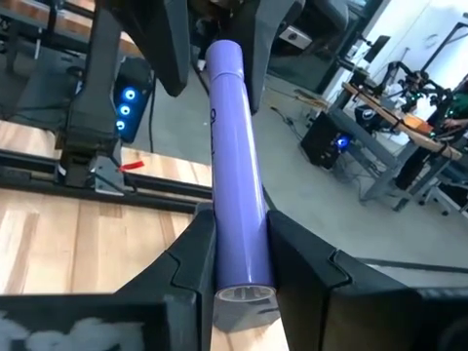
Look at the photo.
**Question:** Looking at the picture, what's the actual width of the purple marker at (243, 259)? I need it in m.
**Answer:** Maybe 0.016 metres.

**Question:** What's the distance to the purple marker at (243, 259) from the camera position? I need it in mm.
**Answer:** 89 millimetres from the camera.

